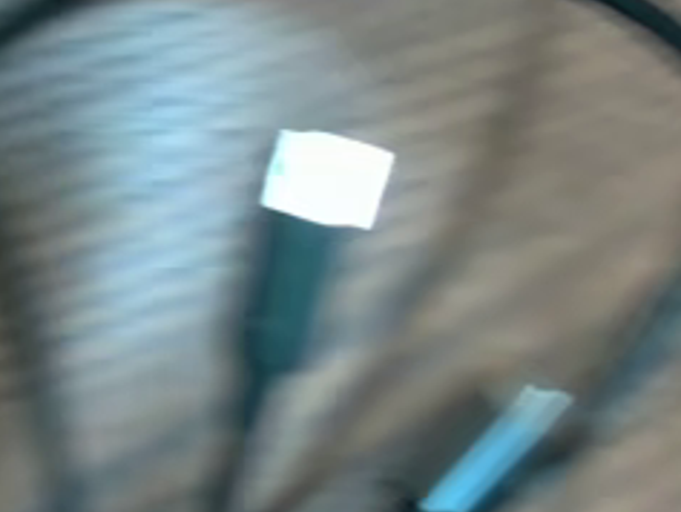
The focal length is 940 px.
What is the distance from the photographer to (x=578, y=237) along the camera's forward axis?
18.4 cm

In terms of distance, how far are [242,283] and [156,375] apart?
22 millimetres

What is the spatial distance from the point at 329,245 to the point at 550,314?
0.05 metres

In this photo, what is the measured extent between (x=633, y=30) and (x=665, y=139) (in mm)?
22

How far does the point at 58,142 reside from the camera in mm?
152

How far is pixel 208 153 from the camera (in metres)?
0.16

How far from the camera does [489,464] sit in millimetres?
179

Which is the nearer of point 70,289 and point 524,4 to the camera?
point 70,289

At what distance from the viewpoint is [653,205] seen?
0.19m

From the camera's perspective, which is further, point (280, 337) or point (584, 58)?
point (584, 58)

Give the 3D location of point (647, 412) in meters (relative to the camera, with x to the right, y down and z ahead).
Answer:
(0.061, 0.032, 0.191)

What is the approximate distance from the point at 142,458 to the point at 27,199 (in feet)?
0.16

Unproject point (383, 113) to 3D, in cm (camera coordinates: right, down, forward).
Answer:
(0.7, -2.5, 17.0)

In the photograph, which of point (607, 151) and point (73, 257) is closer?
point (73, 257)

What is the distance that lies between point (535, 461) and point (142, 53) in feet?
0.34

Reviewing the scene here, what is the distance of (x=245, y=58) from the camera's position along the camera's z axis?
0.16 metres

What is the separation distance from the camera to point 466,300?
0.18 m

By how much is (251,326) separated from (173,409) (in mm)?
20

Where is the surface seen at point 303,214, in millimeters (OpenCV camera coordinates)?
(-7, -7, 165)

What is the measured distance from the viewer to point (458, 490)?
0.580 ft

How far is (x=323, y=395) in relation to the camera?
0.17m
